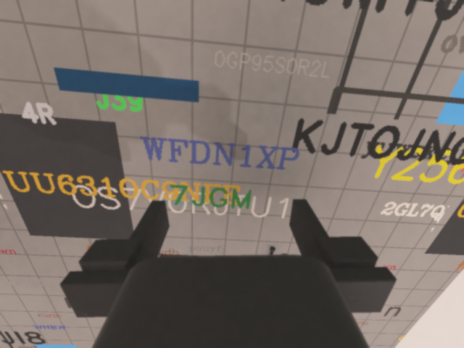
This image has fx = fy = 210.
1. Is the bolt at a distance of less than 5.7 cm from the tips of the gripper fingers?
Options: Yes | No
No
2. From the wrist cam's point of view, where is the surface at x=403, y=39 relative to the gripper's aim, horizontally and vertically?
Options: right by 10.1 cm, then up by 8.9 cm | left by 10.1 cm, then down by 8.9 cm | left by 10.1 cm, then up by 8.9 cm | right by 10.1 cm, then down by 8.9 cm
right by 10.1 cm, then up by 8.9 cm
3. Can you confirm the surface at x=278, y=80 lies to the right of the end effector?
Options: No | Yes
Yes
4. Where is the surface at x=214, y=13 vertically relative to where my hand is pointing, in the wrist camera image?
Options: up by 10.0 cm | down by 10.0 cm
up by 10.0 cm
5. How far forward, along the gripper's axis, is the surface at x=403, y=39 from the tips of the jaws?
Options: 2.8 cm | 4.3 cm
4.3 cm
